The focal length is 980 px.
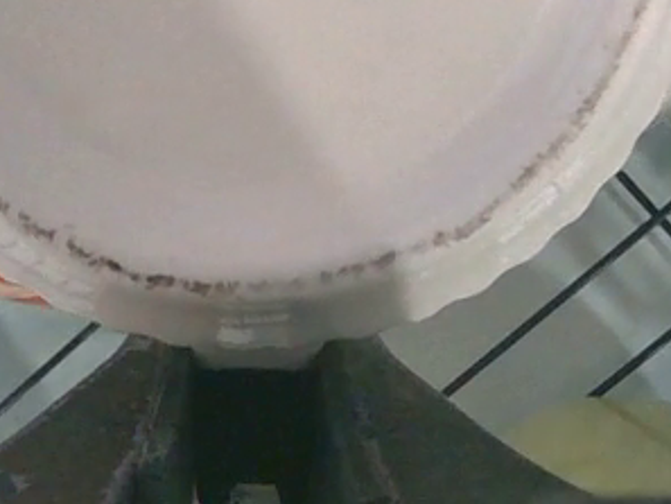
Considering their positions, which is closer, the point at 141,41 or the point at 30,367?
the point at 141,41

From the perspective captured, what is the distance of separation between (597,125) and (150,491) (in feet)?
0.167

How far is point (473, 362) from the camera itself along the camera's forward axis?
0.909ft

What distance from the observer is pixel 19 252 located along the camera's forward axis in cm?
8.7

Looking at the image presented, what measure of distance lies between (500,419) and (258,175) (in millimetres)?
204

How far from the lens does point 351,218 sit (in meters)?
0.089

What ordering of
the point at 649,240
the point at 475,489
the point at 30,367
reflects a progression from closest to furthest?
1. the point at 475,489
2. the point at 649,240
3. the point at 30,367

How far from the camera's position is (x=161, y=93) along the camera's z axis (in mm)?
88

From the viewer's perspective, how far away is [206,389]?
10.9 centimetres

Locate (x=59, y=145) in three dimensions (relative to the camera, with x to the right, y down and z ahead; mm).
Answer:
(-26, -10, 88)

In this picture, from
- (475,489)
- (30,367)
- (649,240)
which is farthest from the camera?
(30,367)

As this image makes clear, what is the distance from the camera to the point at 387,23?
0.087m

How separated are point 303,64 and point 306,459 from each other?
4.8 cm

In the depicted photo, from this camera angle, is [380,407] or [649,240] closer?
[380,407]

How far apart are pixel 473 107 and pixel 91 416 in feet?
0.149

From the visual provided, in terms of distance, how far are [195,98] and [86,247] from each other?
0.66 inches

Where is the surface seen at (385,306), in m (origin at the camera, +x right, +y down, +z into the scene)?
(0.005, 0.005, 0.095)

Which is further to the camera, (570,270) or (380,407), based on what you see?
(570,270)

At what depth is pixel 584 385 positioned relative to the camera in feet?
0.910

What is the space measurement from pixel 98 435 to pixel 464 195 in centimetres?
3.9

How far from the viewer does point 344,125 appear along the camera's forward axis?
8.9 centimetres

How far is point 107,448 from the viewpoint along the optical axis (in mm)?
85

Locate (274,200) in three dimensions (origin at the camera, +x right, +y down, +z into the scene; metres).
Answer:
(-0.006, -0.005, 0.090)
